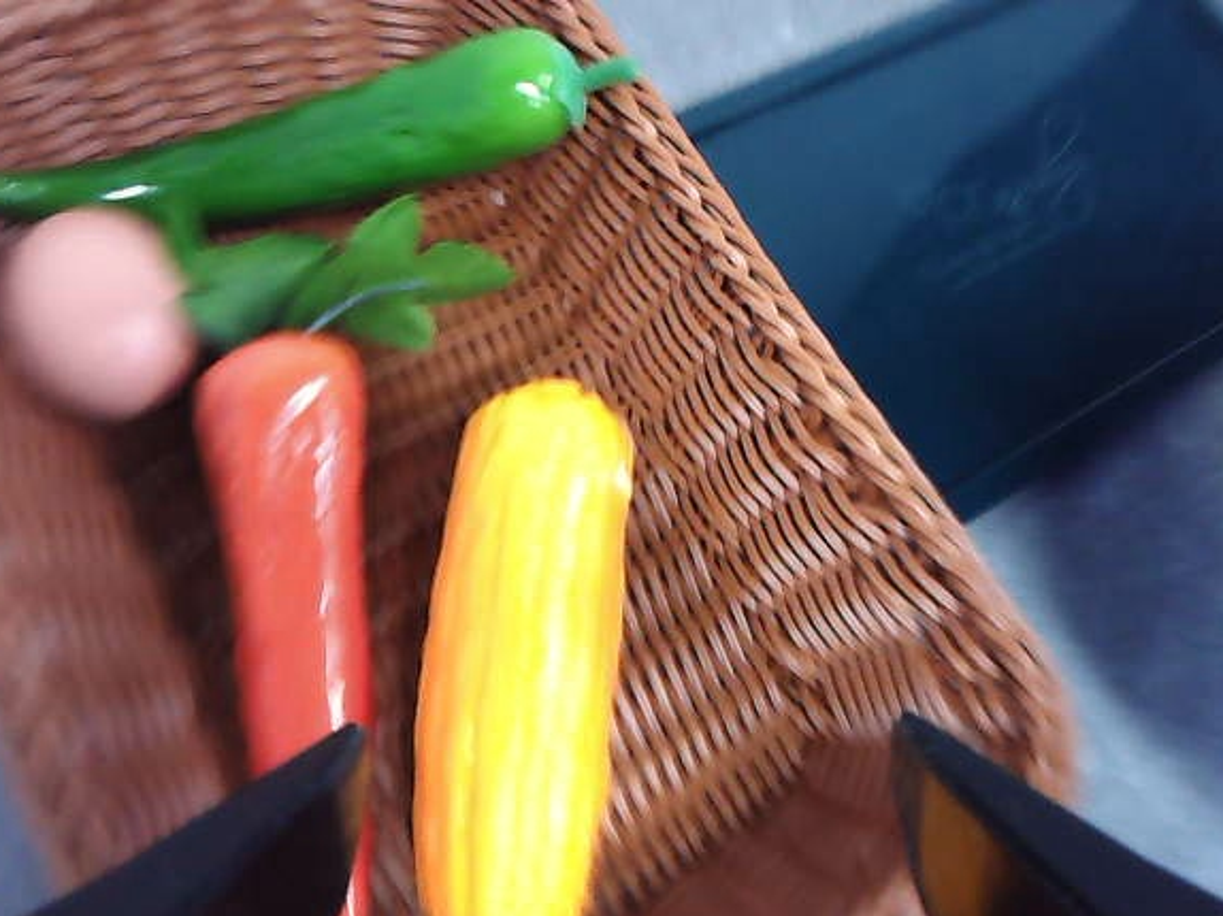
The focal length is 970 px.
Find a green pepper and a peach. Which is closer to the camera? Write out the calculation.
Green pepper: at (322, 139), depth ≈ 25.7 cm
Peach: at (92, 309), depth ≈ 23.2 cm
Compare the depths: 23.2 < 25.7
Answer: peach
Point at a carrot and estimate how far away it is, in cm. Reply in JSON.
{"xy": [288, 544], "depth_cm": 22.4}
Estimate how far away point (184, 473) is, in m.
0.259
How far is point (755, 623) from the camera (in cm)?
26.7
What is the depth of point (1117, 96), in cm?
36.2
